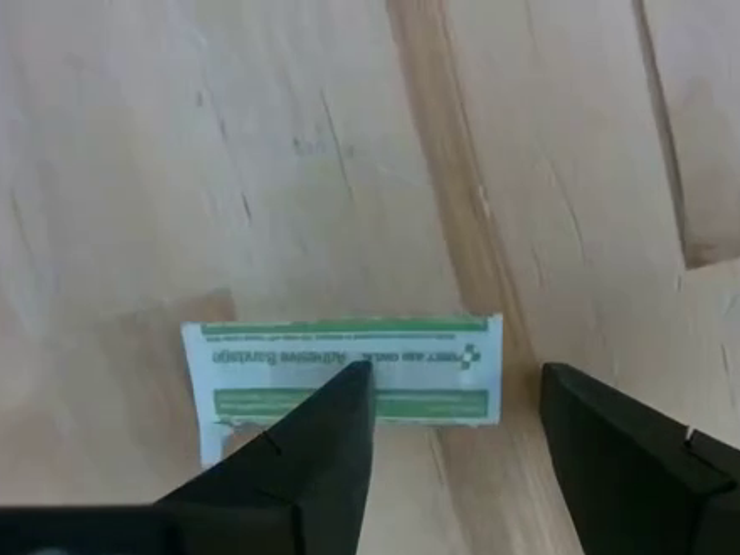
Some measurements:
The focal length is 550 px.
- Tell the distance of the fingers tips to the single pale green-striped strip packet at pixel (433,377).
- 16 millimeters.
